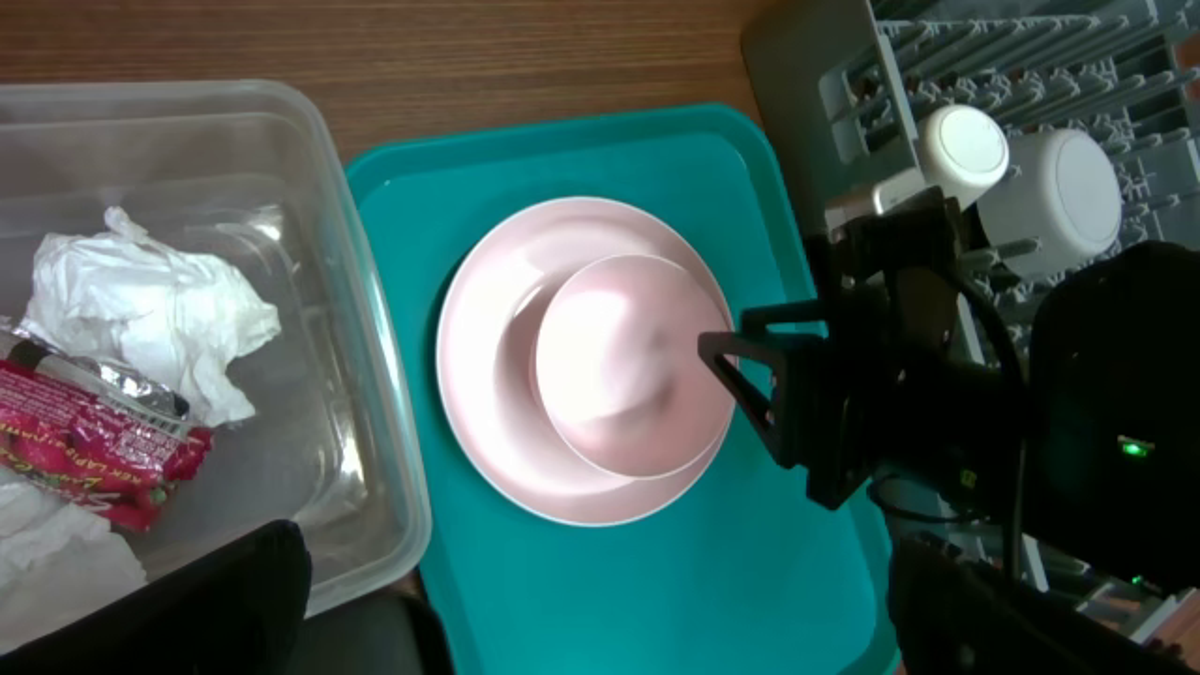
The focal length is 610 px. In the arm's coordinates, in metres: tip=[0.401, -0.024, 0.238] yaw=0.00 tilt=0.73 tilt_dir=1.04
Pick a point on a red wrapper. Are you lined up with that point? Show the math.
Red wrapper: at (105, 452)
Where the gripper would land if lowered straight down: (438, 486)
Offset right in the picture ~ -0.117 m
Offset up in the picture ~ 0.010 m
Picture right, in the arm's axes = (cos(yaw), sin(yaw)) = (cos(0.00), sin(0.00)) = (1.000, 0.000)
Picture up, in the arm's axes = (-sin(yaw), cos(yaw)) = (0.000, 1.000)
Move = offset right * picture right + offset up * picture up = -0.117 * (1.000, 0.000) + 0.010 * (0.000, 1.000) = (-0.117, 0.010) m
New position = tip + move = (0.401, -0.024) + (-0.117, 0.010) = (0.284, -0.014) m
Length of the move = sqrt((-0.117)**2 + 0.010**2) = 0.117 m
Lined up (within 0.02 m)? 0.117 >= 0.02, so no
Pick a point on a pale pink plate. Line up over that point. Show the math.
Pale pink plate: at (634, 400)
Where the gripper would land if lowered straight down: (438, 486)
Offset right in the picture ~ 0.129 m
Offset up in the picture ~ 0.040 m
Picture right, in the arm's axes = (cos(yaw), sin(yaw)) = (cos(0.00), sin(0.00)) = (1.000, 0.000)
Picture up, in the arm's axes = (-sin(yaw), cos(yaw)) = (0.000, 1.000)
Move = offset right * picture right + offset up * picture up = 0.129 * (1.000, 0.000) + 0.040 * (0.000, 1.000) = (0.129, 0.040) m
New position = tip + move = (0.401, -0.024) + (0.129, 0.040) = (0.530, 0.016) m
Length of the move = sqrt(0.129**2 + 0.040**2) = 0.135 m
Already lined up (within 0.02 m)? 0.135 >= 0.02, so no
